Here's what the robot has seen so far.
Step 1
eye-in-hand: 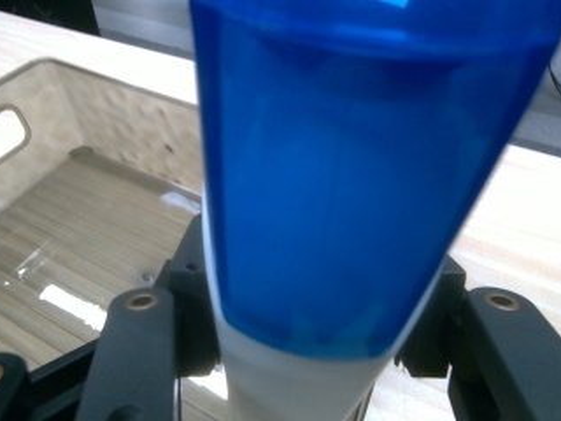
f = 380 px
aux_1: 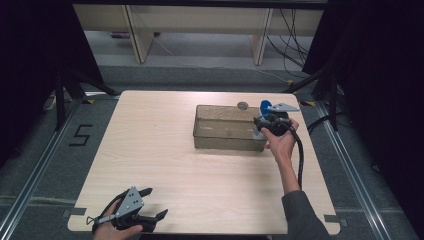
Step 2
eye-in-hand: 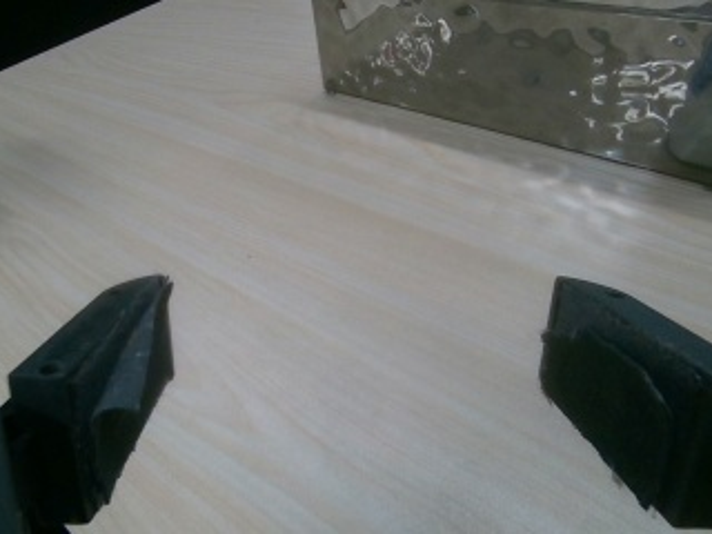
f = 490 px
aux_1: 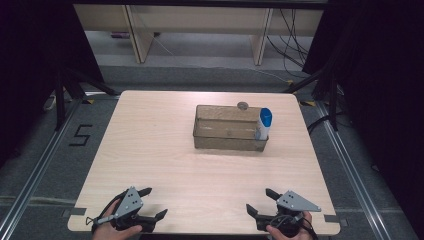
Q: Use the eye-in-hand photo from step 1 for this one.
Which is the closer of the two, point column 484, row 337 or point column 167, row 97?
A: point column 484, row 337
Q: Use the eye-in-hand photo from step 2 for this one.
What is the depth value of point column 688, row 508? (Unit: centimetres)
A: 7.2
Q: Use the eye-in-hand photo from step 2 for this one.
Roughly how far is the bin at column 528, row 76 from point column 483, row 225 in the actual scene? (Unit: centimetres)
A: 8.5
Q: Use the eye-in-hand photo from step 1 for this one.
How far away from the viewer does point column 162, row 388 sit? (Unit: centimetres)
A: 4.9
